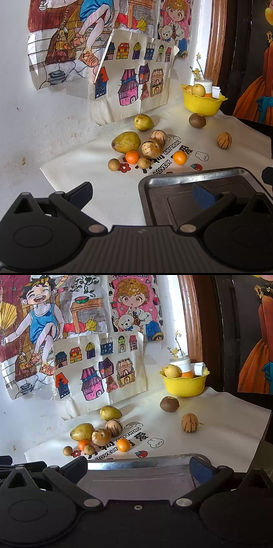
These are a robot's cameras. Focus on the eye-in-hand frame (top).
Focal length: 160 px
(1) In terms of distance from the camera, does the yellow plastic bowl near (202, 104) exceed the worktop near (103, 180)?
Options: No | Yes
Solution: Yes
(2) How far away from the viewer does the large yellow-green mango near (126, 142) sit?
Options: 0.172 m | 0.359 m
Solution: 0.359 m
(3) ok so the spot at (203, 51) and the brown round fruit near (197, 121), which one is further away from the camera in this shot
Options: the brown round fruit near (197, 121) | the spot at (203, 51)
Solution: the spot at (203, 51)
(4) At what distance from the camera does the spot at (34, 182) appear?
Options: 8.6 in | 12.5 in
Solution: 12.5 in
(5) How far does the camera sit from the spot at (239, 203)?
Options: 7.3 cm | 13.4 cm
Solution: 7.3 cm
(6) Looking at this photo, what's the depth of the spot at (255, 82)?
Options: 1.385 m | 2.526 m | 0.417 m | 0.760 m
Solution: 0.760 m
